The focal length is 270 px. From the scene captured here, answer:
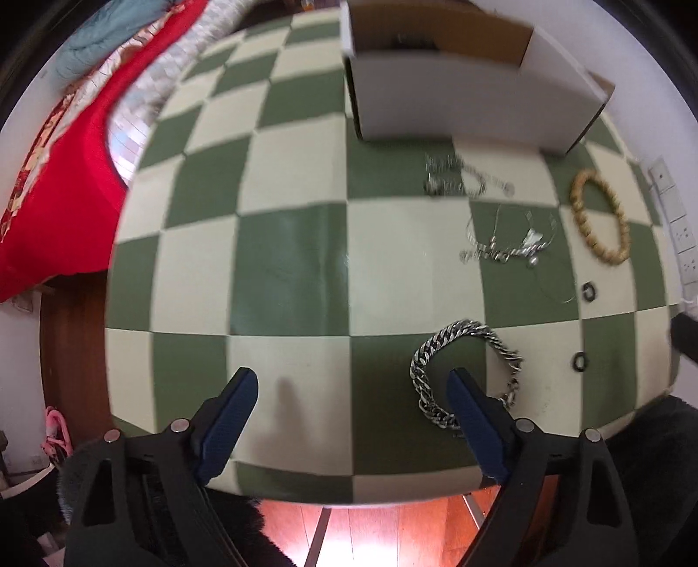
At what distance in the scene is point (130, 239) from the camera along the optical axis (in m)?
0.18

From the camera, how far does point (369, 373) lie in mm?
138

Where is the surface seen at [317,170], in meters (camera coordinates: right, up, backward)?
(-0.022, 0.083, -0.163)

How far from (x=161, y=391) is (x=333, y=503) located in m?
0.14

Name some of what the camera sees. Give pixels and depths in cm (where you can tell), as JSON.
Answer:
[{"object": "smaller silver chain", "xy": [462, 179]}, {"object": "wooden bead bracelet", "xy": [600, 218]}, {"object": "heavy silver chain bracelet", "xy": [420, 374]}, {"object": "open cardboard box", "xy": [458, 100], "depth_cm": 12.6}]

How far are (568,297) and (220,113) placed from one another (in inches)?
12.76

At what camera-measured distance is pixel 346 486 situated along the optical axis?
4.99 inches

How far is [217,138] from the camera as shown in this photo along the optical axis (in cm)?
18.4

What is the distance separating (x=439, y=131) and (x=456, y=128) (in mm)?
13

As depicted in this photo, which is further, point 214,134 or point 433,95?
point 214,134

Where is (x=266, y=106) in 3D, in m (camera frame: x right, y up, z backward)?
(-0.074, 0.167, -0.184)

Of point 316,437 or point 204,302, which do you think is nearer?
point 316,437

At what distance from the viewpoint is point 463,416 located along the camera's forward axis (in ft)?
0.30

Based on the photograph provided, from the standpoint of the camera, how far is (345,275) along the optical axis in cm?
14.9

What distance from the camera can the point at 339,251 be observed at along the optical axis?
0.15 meters

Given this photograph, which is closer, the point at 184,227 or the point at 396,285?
the point at 396,285

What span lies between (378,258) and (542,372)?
12.2 cm

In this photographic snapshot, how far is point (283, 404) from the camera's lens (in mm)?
140
